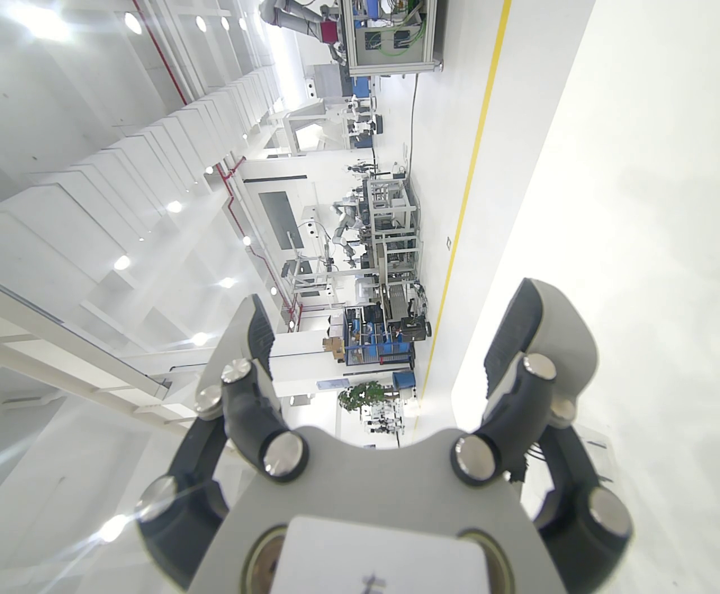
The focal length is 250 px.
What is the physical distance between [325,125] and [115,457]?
7.45 metres

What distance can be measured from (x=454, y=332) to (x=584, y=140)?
286.7 cm

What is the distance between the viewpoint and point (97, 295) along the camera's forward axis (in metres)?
3.11

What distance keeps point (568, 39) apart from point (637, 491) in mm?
1546

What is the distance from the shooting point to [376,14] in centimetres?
238.7

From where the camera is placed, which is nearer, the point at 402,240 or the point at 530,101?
the point at 530,101

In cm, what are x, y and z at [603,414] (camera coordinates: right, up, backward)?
(22.8, -14.0, -25.7)

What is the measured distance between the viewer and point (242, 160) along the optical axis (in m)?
5.60

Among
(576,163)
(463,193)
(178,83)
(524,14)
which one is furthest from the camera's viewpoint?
(178,83)

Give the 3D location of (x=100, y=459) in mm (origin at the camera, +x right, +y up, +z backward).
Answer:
(-4274, -2755, -3783)

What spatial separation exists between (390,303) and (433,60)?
3.65 meters

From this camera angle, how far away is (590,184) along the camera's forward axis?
0.814 ft

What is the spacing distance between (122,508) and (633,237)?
6647mm

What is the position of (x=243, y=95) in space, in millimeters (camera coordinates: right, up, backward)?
(-2551, 3382, -4642)

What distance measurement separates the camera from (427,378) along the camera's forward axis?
4776mm

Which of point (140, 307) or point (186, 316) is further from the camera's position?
point (186, 316)

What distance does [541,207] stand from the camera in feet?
1.05

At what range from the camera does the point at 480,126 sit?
1.86 metres

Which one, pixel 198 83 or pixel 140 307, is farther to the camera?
pixel 198 83

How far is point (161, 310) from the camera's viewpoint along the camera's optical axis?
4062 mm

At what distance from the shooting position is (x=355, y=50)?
2379 mm

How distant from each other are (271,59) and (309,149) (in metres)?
1.90

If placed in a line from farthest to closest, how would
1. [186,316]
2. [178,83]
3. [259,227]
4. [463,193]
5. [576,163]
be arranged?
[259,227] → [186,316] → [178,83] → [463,193] → [576,163]
